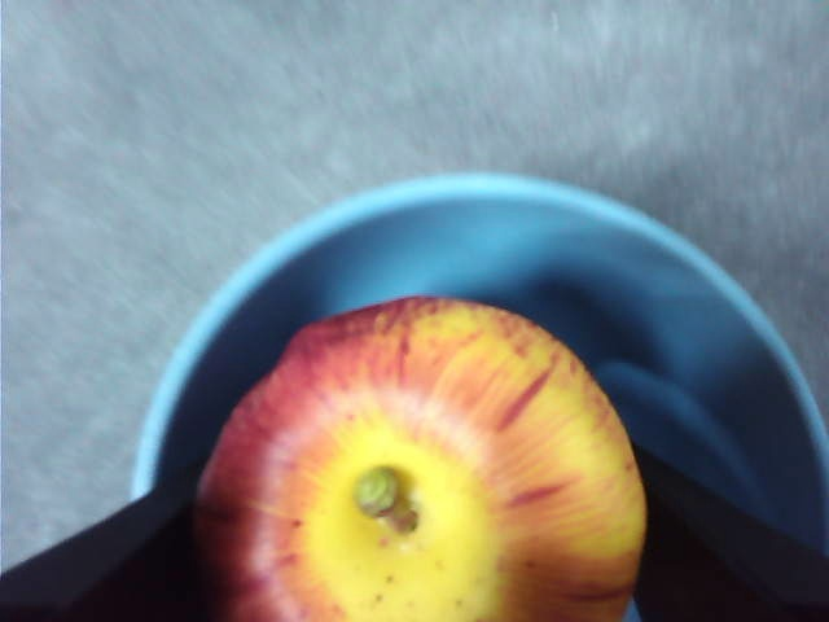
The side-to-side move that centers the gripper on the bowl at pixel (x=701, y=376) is 54 millimeters to the right.
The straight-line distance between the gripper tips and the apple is 48 millimeters.
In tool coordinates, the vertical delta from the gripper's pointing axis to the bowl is 17 millimeters up.
